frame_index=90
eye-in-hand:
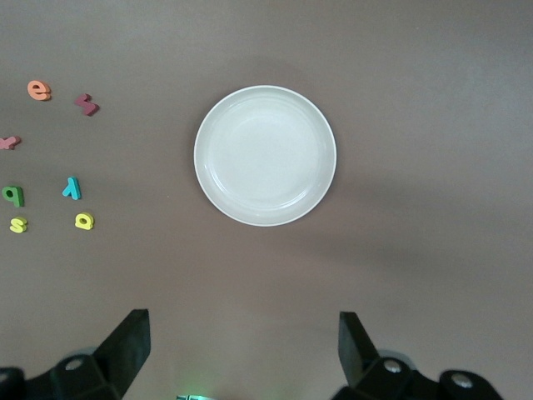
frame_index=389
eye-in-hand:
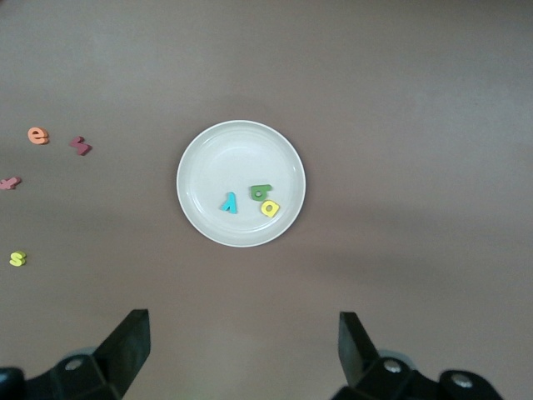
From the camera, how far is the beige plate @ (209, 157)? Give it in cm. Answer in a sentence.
The camera's distance to the beige plate @ (209, 157) comes out to 50.6 cm.

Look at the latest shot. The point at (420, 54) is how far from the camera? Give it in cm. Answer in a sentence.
Measured from the camera, the point at (420, 54) is 47.7 cm away.

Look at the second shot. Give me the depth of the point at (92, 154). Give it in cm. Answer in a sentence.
From where the picture was taken, the point at (92, 154) is about 51.4 cm away.

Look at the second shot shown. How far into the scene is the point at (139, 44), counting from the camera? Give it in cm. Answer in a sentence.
In camera coordinates, the point at (139, 44) has a depth of 47.6 cm.

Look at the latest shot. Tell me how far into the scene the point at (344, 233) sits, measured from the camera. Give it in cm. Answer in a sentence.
The camera's distance to the point at (344, 233) comes out to 53.9 cm.

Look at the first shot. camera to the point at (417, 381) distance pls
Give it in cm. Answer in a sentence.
Measured from the camera, the point at (417, 381) is 10.1 cm away.

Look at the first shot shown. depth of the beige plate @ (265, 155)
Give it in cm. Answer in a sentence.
The camera's distance to the beige plate @ (265, 155) comes out to 46.8 cm.

